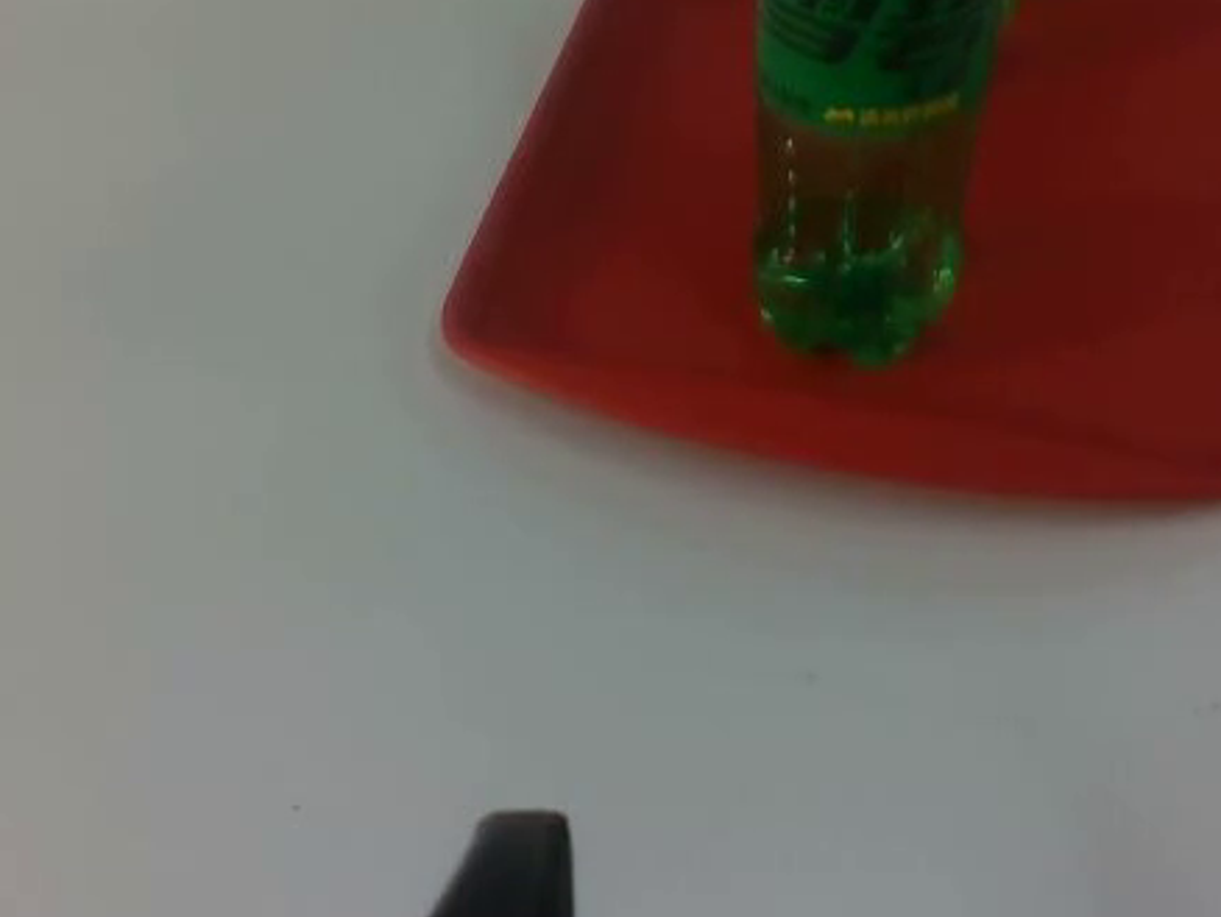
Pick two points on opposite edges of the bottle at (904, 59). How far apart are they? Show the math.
Real size ≈ 6.0 cm
Edges: (760, 55), (991, 63)
Size in pixels = √((991 − 760)² + (63 − 55)²) = 231 px
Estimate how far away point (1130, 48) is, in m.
0.615
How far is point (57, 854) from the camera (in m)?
0.433
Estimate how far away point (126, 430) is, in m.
0.522
